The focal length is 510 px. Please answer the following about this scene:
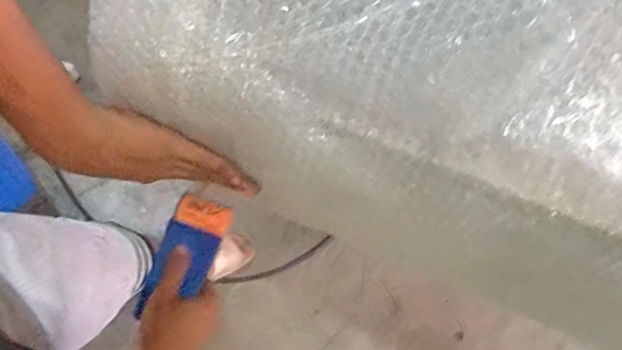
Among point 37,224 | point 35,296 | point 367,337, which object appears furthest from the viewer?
point 367,337

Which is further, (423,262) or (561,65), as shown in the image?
(423,262)

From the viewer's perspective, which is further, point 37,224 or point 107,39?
point 37,224

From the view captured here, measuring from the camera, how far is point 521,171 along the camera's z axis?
35.6 cm

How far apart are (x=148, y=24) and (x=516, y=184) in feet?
0.925

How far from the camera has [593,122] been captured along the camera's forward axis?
278 mm

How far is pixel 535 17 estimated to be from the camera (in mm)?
291

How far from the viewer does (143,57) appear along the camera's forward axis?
37.2 cm

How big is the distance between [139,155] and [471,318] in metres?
1.118

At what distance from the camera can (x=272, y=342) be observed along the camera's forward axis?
1293 millimetres

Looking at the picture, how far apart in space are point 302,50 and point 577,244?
24.3 cm

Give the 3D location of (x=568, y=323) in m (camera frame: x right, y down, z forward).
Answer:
(0.256, 0.148, 0.506)

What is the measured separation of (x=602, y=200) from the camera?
0.357 meters

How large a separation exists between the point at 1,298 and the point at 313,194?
0.921 meters

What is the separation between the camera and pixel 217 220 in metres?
0.571

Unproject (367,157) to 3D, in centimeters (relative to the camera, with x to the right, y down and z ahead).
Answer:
(4.2, -1.3, 38.5)

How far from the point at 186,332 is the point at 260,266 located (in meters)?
0.849

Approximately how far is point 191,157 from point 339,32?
18.7cm

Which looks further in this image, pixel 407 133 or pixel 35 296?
pixel 35 296

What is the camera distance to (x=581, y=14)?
28.8 centimetres

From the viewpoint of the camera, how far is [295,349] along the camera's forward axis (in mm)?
1293

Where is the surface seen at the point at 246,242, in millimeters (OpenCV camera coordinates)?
(-172, 179, 1345)

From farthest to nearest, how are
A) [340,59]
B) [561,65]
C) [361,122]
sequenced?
[361,122] → [340,59] → [561,65]
